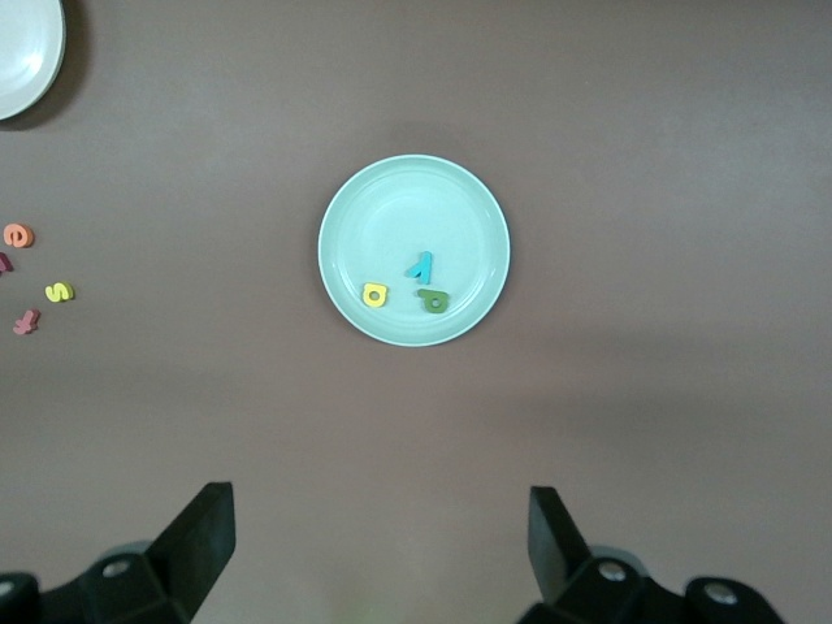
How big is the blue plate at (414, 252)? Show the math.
Real span ≈ 20.0 cm
Opposite edges: (414, 155), (414, 346)
Apparent span = 346 - 155 = 191 px
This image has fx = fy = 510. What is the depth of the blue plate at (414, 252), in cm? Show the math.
Depth = focal length × real span / apparent span = 510 × 20.0 / 191 = 53.4 cm
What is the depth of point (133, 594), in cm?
9.9
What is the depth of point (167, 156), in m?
0.533
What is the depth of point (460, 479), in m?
0.597
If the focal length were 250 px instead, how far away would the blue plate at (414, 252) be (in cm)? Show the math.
Depth = focal length × real span / apparent span = 250 × 20.0 / 191 = 26.2 cm
